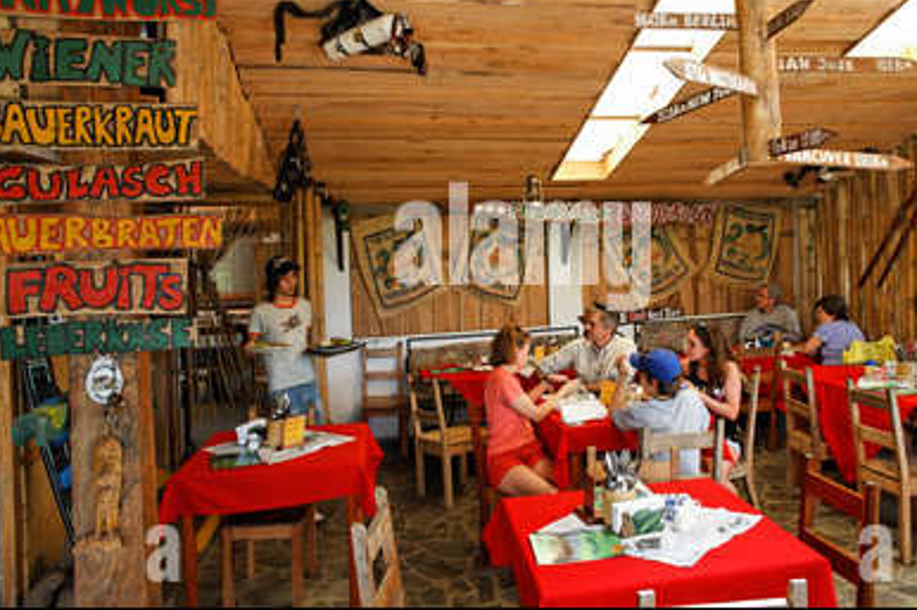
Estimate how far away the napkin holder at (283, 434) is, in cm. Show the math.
Edges: (266, 432), (305, 432)
Actual size: about 22.1 cm
Size in the image = 305 - 266 = 39 px
Focal length: about 670 px
Depth = focal length * actual size / size in the image = 670 * 22.1 / 39 = 379.7 cm
